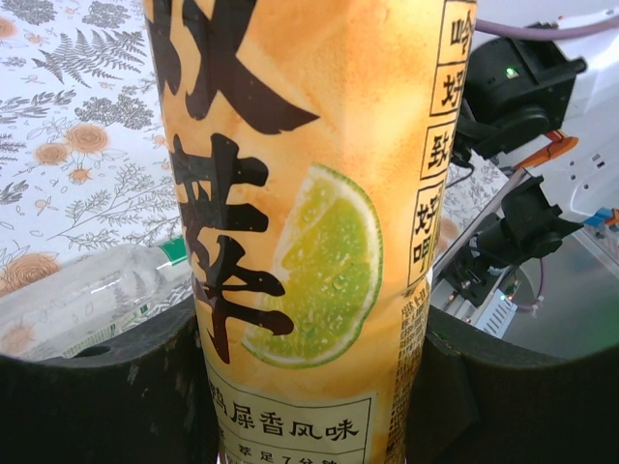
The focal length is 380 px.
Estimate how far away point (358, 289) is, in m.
0.064
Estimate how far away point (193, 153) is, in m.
0.061
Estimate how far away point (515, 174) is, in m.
0.769
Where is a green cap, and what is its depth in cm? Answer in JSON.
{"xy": [175, 248], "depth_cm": 34.4}
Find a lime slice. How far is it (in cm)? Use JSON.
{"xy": [327, 266], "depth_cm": 6.1}
